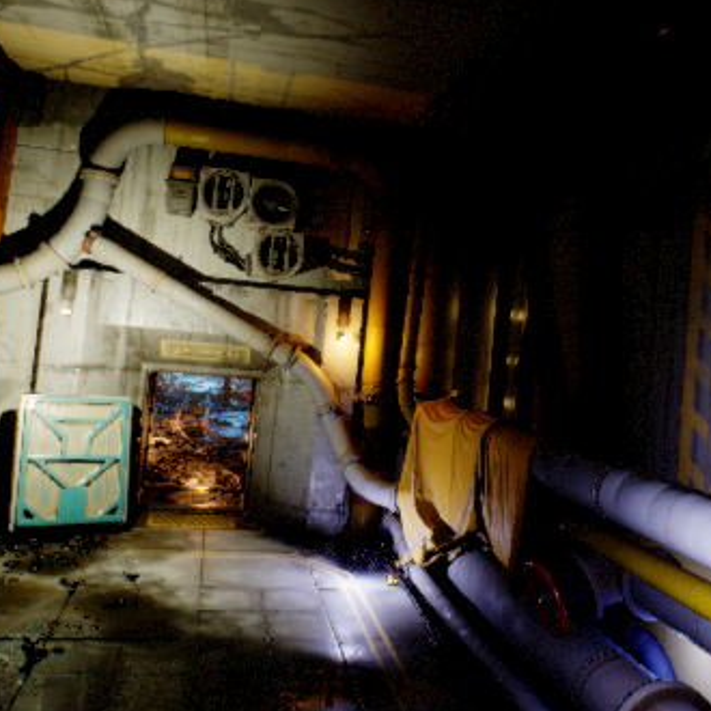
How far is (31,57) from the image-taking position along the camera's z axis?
33.7 feet

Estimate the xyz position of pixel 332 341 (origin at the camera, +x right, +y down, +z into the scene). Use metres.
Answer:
(-0.39, -0.28, 11.89)

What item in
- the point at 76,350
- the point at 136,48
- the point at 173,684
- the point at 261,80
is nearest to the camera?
the point at 173,684

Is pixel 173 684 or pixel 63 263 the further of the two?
pixel 63 263

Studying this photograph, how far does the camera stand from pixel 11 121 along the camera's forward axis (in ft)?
35.9

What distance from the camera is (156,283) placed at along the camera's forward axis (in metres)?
11.1

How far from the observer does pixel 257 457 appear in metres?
12.4

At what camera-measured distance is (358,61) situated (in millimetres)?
9237

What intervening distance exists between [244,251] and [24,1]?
4.96 m

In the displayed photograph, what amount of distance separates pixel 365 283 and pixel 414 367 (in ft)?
6.68

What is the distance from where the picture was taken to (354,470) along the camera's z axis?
36.1 ft

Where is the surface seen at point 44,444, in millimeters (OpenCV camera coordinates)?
(-4675, 1305, 10566)

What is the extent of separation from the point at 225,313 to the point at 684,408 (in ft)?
23.2

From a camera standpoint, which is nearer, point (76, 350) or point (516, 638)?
point (516, 638)

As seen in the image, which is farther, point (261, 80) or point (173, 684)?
point (261, 80)

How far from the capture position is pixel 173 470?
1485 centimetres

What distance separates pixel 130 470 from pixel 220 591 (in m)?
3.79

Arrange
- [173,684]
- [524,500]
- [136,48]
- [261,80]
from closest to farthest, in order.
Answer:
[173,684], [524,500], [136,48], [261,80]

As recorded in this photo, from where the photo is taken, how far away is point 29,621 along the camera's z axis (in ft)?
25.3

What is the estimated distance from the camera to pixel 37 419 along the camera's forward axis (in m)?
10.6

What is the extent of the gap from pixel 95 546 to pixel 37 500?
1113 mm

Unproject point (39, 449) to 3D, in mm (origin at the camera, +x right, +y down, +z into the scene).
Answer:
(-4719, 1364, 10524)

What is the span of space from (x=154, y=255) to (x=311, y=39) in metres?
4.76
